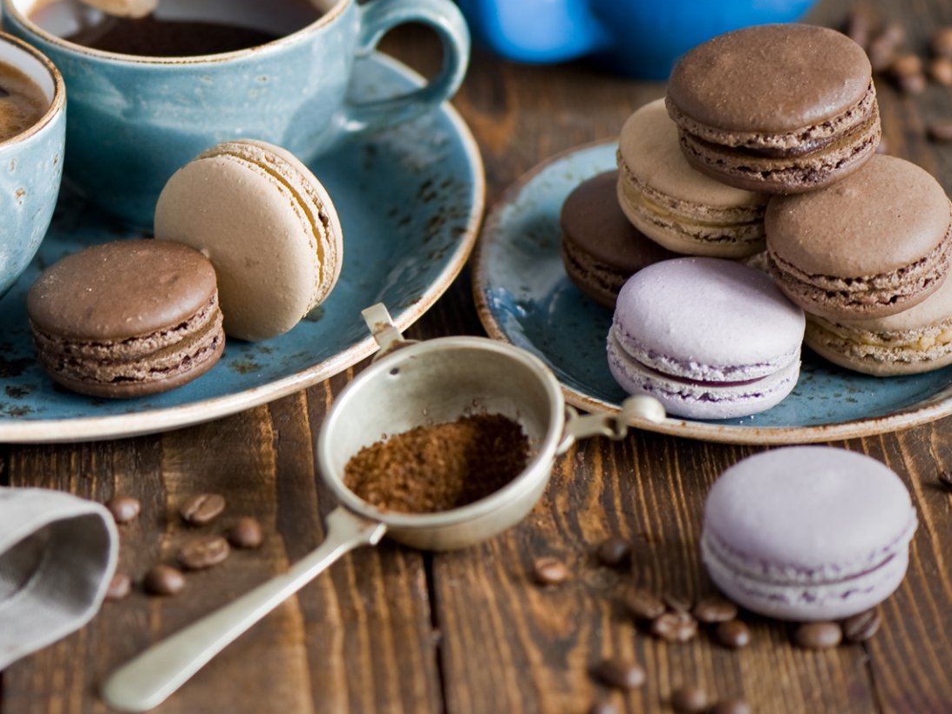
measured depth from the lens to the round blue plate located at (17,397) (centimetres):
58.6
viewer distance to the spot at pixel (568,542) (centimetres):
55.9
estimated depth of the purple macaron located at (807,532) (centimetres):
53.0
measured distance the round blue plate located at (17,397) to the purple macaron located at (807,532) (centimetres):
17.8
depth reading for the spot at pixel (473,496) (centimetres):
55.2
